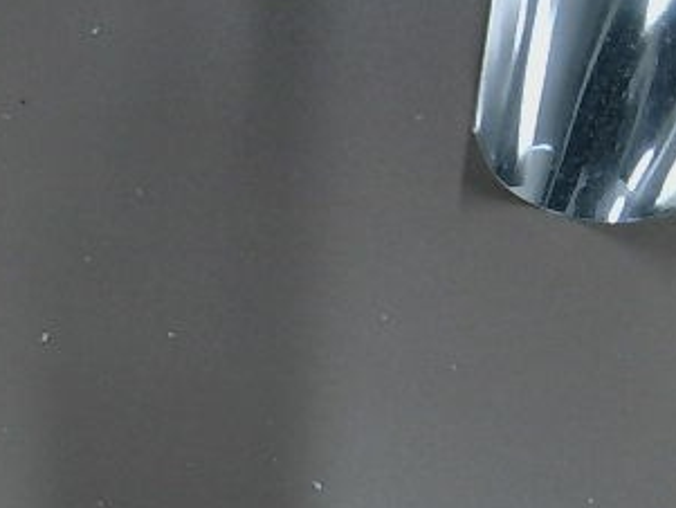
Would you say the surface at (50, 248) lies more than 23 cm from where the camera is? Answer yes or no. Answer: yes
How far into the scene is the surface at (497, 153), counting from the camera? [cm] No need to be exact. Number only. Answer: 33
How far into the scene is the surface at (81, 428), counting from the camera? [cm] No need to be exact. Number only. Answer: 34
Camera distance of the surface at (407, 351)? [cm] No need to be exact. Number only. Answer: 34
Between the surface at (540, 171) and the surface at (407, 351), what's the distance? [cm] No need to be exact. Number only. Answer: 7
